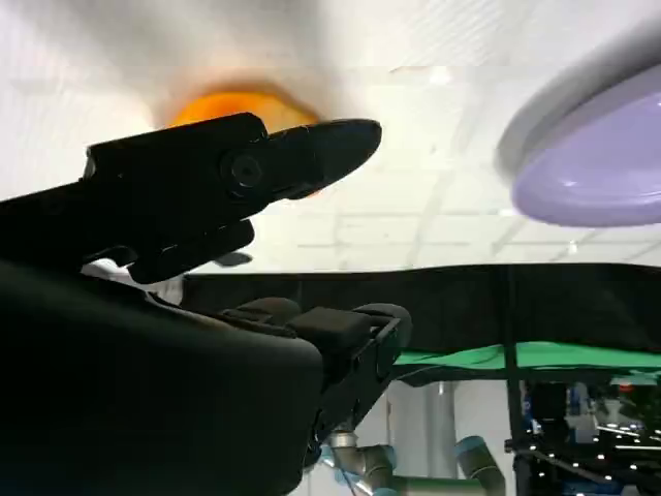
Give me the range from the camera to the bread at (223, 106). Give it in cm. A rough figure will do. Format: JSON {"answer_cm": 21}
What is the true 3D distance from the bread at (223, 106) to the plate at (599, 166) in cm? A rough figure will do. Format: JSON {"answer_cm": 23}
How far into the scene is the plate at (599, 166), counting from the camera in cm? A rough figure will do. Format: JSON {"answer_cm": 26}
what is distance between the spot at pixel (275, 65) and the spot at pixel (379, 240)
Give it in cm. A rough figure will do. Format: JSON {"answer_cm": 26}
